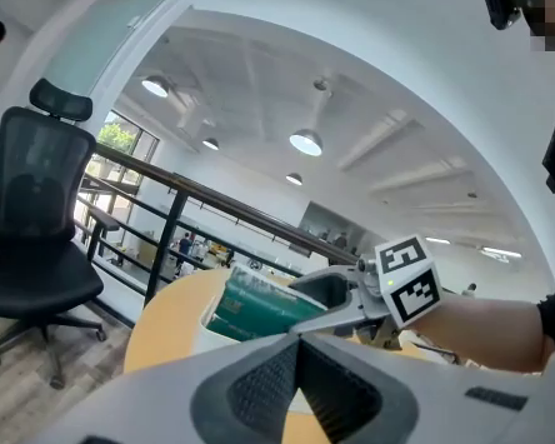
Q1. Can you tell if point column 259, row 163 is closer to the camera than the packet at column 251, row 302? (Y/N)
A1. N

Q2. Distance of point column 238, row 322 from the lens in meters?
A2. About 0.19 m.

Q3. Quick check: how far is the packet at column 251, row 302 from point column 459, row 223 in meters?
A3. About 5.75 m, straight-line.

